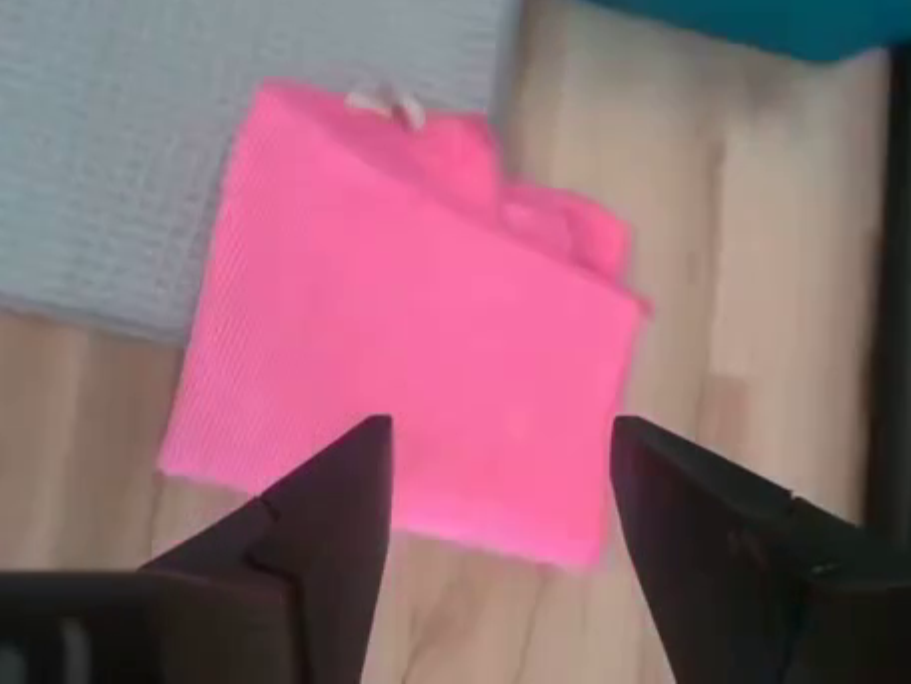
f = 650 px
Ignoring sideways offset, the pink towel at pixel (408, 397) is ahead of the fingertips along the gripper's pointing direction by 139 mm.
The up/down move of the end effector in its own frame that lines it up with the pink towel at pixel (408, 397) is 62 mm down.
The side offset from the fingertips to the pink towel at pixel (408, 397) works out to 25 mm left.
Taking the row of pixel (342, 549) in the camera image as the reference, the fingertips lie above it.
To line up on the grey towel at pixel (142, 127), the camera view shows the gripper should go up.
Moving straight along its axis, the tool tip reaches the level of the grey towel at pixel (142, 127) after 163 mm.
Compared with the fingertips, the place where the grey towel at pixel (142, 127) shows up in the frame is higher.
